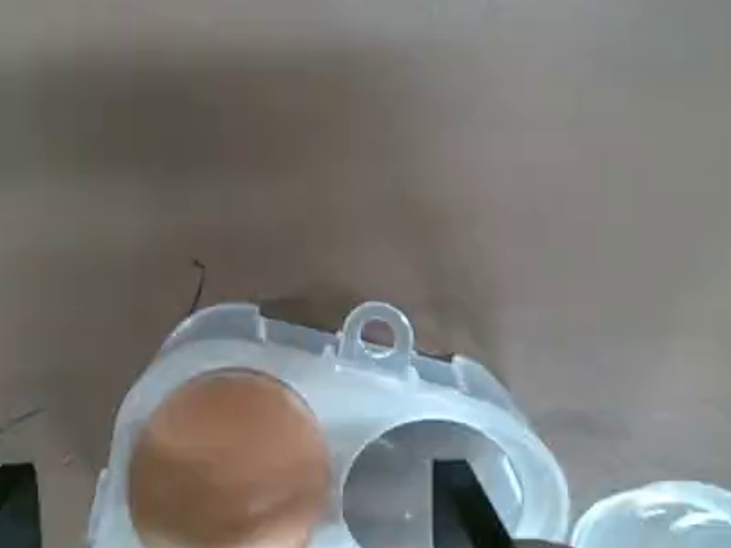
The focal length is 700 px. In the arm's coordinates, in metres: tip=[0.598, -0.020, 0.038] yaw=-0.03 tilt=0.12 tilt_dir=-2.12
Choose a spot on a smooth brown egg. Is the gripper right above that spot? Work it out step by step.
Smooth brown egg: pixel (227, 478)
Where the gripper would land: (241, 468)
Error right in the image ≈ 0.000 m
Error up in the image ≈ 0.009 m
Image right, in the arm's axes = (cos(yaw), sin(yaw)) = (cos(-0.03), sin(-0.03)) = (1.000, -0.030)
Image up, in the arm's axes = (-sin(yaw), cos(yaw)) = (0.030, 1.000)
Move = error right × image right + error up × image up = 0.000 × (1.000, -0.030) + 0.009 × (0.030, 1.000) = (0.000, 0.009) m
Goal = tip + move = (0.598, -0.020) + (0.000, 0.009) = (0.598, -0.011) m
Length of the move = √(0.000² + 0.009²) = 0.009 m
Lined up (within 0.02 m)? 0.009 < 0.02, so yes
